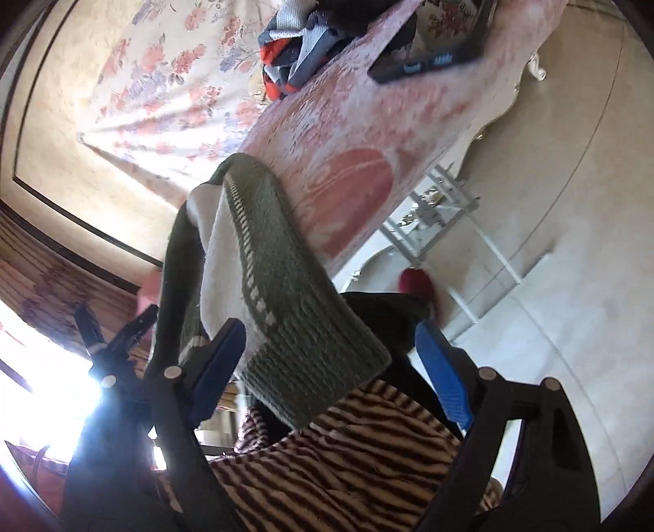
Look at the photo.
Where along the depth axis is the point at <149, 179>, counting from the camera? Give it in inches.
That's 33.9 in.
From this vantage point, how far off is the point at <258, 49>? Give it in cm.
The point at <258, 49> sits about 69.4 cm away.
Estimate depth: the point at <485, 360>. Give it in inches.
I'd estimate 23.4 in.
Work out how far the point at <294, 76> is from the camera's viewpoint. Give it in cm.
Its depth is about 30.8 cm.
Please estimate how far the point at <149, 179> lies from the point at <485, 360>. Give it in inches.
About 56.5 in apart.
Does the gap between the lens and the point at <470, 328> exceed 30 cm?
Yes.
